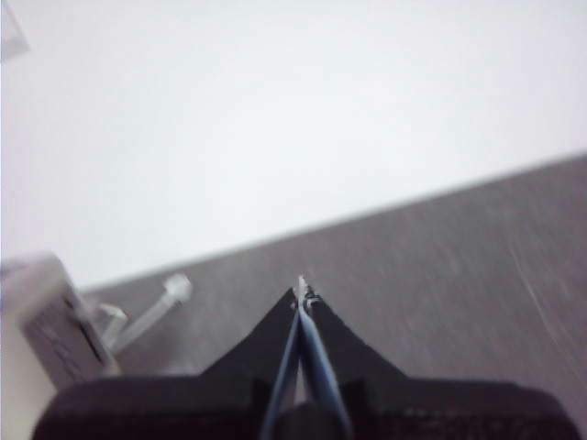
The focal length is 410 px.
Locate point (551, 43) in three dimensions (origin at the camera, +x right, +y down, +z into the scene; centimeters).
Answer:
(40.7, -28.5, 67.2)

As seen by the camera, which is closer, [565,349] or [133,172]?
[565,349]

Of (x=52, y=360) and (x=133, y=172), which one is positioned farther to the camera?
(x=133, y=172)

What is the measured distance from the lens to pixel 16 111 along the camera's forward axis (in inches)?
29.35

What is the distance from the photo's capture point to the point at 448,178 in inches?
30.55

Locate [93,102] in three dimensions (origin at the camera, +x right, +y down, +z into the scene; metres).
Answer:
(-0.368, -0.206, 0.736)

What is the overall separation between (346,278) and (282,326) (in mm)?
497

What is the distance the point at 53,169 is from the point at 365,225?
0.597 metres

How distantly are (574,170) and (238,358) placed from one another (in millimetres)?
788

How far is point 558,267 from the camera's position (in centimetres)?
46.5

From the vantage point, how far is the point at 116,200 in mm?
810

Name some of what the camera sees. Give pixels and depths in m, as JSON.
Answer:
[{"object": "grey lever", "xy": [151, 313], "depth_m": 0.662}]

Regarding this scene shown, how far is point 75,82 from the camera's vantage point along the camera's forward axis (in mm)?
722

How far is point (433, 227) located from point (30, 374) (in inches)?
21.71

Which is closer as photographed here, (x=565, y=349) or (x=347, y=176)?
(x=565, y=349)

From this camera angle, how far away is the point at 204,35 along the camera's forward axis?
68.6 cm

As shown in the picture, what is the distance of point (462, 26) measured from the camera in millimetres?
666

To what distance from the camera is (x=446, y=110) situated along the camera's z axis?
2.379 ft
